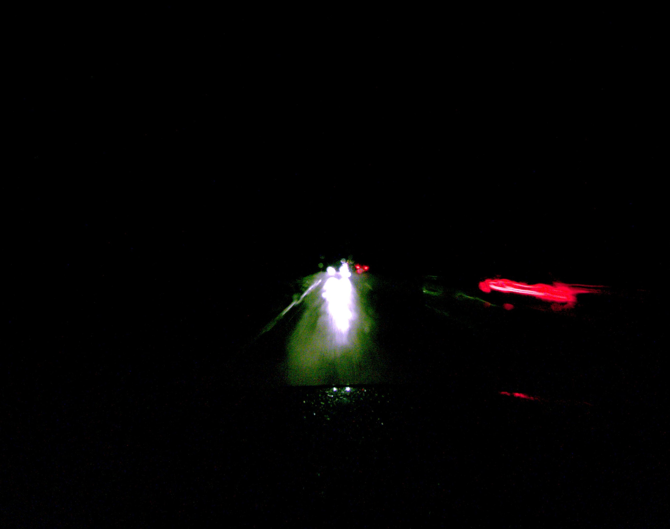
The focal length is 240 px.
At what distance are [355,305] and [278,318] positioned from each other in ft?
11.2

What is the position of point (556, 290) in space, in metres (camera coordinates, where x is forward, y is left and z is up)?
(3.29, -3.07, -0.33)

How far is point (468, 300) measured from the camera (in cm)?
533

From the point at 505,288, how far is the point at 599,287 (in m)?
1.59

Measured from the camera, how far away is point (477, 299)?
16.7 ft

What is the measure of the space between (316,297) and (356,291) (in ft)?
9.59

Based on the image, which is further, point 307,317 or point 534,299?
point 307,317

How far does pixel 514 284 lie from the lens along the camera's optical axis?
4.10 metres

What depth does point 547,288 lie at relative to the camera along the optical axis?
11.4 ft

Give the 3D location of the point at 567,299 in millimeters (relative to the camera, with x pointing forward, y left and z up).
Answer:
(3188, -3138, -441)

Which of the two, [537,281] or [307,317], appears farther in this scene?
[307,317]

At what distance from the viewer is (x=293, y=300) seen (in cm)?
994

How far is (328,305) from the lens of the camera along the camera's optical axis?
31.1 feet

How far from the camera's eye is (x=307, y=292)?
13326mm

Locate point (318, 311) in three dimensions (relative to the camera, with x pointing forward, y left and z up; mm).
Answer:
(8388, 640, -1593)

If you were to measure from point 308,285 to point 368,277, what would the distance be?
12.0 m

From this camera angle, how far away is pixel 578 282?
3058mm

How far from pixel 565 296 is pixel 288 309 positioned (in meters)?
7.04

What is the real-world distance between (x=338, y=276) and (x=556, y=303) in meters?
25.3

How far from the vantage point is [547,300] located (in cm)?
346
